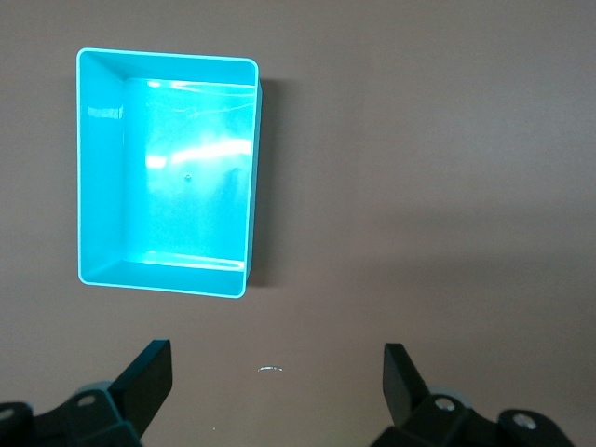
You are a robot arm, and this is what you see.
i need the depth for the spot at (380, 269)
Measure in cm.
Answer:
roughly 59.7 centimeters
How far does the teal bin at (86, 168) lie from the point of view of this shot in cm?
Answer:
roughly 50.0 centimeters
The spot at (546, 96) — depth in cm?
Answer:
roughly 55.0 centimeters
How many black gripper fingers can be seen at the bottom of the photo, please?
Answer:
There are two black gripper fingers.
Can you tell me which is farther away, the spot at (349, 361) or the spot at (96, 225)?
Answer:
the spot at (349, 361)
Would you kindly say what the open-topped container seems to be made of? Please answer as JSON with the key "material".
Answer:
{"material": "plastic"}
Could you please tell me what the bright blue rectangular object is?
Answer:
It is an empty, open-topped bin.
